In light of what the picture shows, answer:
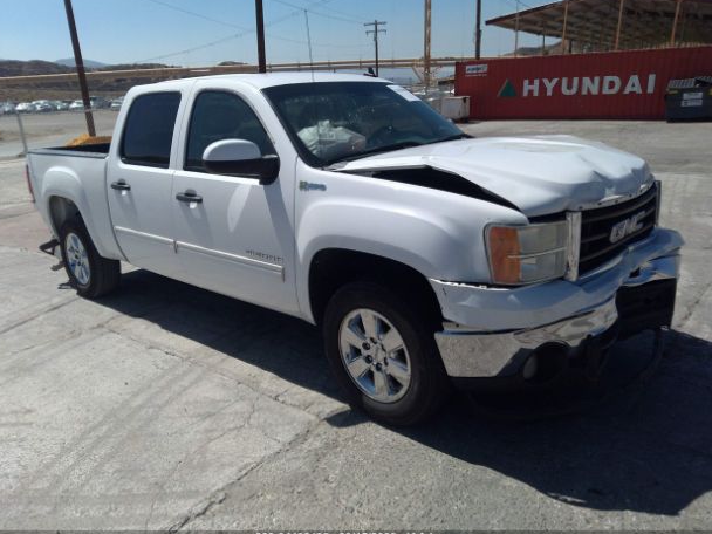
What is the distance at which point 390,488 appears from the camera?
271 cm

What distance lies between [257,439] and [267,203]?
1323mm

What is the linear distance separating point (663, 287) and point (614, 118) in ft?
72.2

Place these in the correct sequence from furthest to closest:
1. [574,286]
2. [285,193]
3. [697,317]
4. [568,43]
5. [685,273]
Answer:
[568,43], [685,273], [697,317], [285,193], [574,286]

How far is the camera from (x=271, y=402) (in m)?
3.55

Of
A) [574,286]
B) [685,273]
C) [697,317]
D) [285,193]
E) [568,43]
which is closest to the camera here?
[574,286]

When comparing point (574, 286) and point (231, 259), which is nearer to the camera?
point (574, 286)

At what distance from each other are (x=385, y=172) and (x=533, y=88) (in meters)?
23.7

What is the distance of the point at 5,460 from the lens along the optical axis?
10.3ft

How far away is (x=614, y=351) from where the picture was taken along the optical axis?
3.84 meters

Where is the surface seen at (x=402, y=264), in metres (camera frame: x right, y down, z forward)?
(0.22, -0.01, 2.87)

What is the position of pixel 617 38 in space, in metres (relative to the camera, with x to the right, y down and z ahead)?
(12.68, -11.09, 28.68)

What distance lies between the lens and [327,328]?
3.31 meters

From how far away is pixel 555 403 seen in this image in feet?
9.69

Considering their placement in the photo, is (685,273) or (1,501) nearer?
(1,501)

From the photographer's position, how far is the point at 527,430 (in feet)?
10.1

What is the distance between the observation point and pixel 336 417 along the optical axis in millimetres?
3339

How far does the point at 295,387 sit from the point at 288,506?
1.12m

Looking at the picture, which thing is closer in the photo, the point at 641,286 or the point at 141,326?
the point at 641,286

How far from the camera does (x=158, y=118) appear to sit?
437 cm

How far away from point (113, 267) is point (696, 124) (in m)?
20.0

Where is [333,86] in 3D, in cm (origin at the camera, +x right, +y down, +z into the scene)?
(-15, -122, 400)

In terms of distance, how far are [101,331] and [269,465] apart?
256 cm
